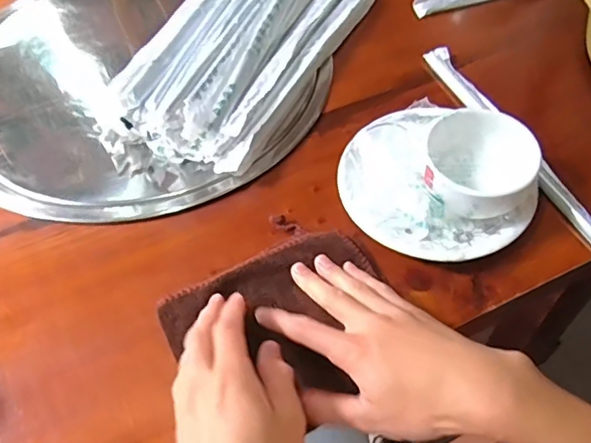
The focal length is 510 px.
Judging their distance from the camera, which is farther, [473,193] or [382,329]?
[473,193]

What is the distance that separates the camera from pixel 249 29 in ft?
1.732

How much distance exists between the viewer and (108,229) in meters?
0.450

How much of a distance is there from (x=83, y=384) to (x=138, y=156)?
236 millimetres

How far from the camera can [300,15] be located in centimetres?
56.9

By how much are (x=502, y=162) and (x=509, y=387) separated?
7.58 inches

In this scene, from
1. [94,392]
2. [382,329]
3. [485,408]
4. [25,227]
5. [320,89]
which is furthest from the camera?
[320,89]

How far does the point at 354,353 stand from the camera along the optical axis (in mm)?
314

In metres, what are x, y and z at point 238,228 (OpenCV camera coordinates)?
(-0.046, 0.009, 0.442)

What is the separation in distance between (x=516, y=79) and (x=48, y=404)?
568 millimetres

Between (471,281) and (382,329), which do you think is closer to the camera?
(382,329)

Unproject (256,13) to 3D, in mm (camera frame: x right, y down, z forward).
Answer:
(-33, -194, 540)

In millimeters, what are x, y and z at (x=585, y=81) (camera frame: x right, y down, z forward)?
(301, -142, 528)

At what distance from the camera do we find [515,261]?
39.2 centimetres

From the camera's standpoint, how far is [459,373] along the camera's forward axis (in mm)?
280

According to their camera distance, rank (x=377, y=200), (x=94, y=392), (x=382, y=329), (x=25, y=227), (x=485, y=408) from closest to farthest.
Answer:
(x=485, y=408) < (x=382, y=329) < (x=94, y=392) < (x=377, y=200) < (x=25, y=227)

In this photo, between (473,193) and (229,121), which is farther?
(229,121)

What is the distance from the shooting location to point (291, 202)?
0.454 m

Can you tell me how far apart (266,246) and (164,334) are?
0.345 feet

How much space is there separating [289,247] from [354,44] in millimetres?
276

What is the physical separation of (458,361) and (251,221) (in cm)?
22.2

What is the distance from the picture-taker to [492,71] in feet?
2.060

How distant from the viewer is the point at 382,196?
41.2 cm
